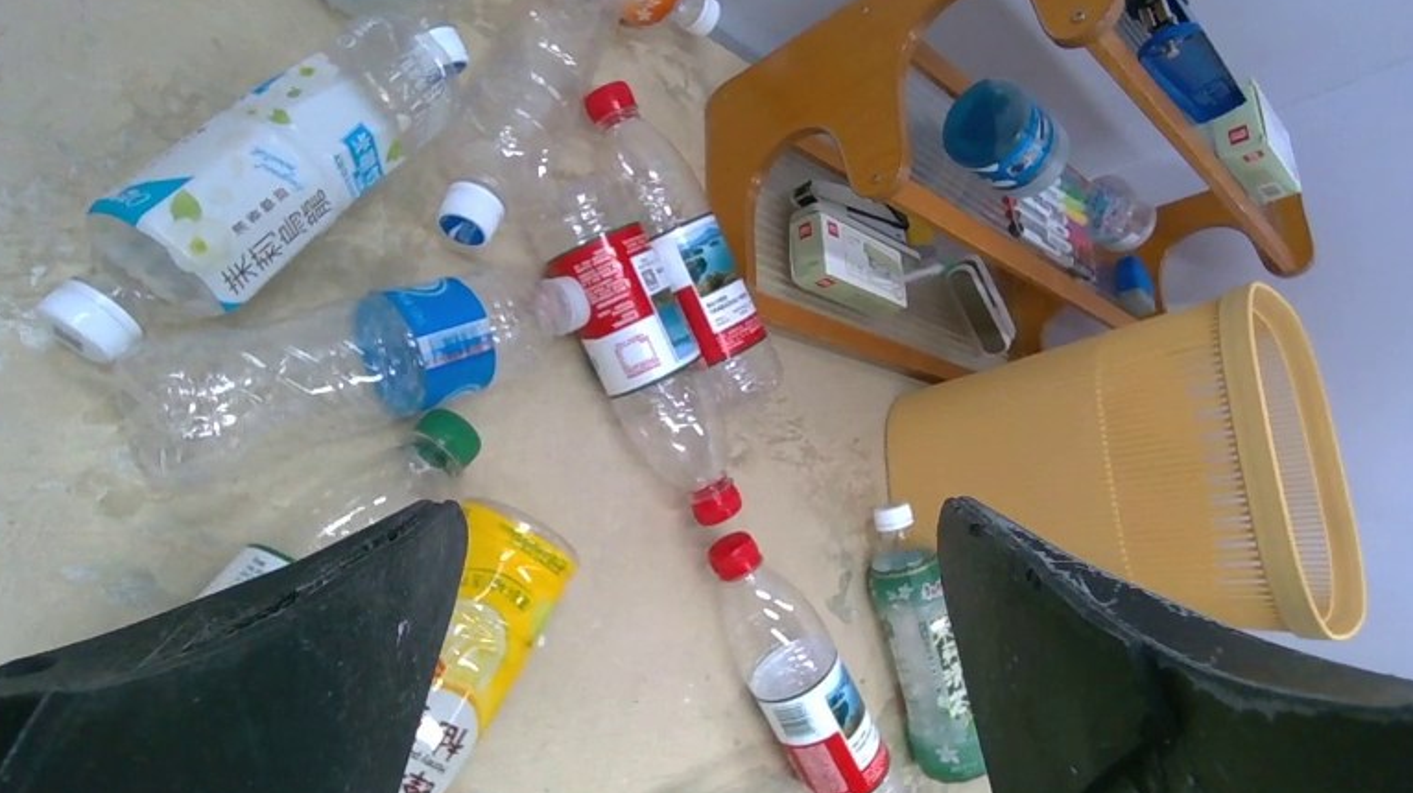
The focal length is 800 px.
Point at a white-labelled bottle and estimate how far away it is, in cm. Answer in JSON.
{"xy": [218, 213], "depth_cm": 31.3}
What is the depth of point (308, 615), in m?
0.09
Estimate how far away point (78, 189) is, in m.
0.33
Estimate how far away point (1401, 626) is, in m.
0.69
